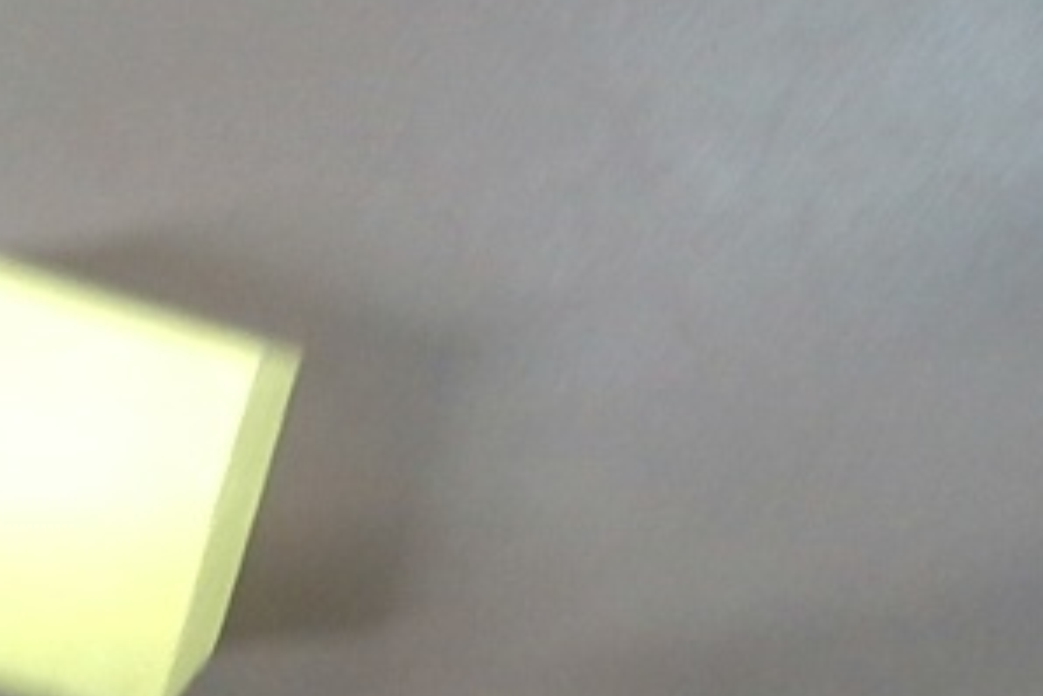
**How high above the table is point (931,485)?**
It's 0.0 in up.

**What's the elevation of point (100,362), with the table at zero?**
It's 2.0 in up.

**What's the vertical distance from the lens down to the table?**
It's 10.3 in up.

